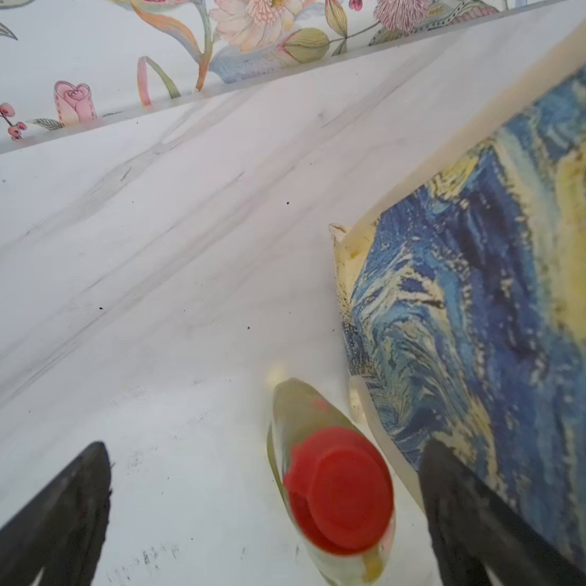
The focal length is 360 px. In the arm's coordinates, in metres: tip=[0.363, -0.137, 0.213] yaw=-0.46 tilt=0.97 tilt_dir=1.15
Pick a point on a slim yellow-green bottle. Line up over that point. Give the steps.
Slim yellow-green bottle: at (329, 468)
Going straight down, the gripper lands at: (282, 466)
Error right in the picture ≈ 0.017 m
Error up in the picture ≈ -0.002 m
Picture right, in the arm's axes = (cos(yaw), sin(yaw)) = (cos(-0.46), sin(-0.46)) = (0.896, -0.444)
Picture up, in the arm's axes = (-sin(yaw), cos(yaw)) = (0.444, 0.896)
Move = error right × picture right + error up × picture up = 0.017 × (0.896, -0.444) + (-0.002) × (0.444, 0.896) = (0.014, -0.009) m
Goal = tip + move = (0.363, -0.137) + (0.014, -0.009) = (0.377, -0.146) m
Length of the move = √(0.014² + (-0.009)²) = 0.017 m
Lined up before moving (within 0.02 m)? 0.017 < 0.02, so yes
